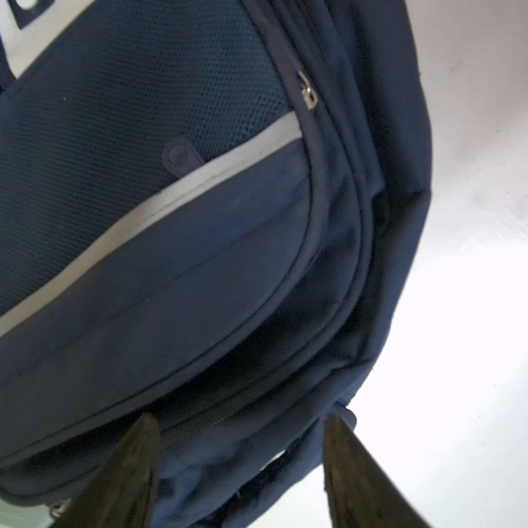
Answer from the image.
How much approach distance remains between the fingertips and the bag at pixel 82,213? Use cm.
6.7 centimeters
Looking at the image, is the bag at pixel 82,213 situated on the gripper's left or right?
left
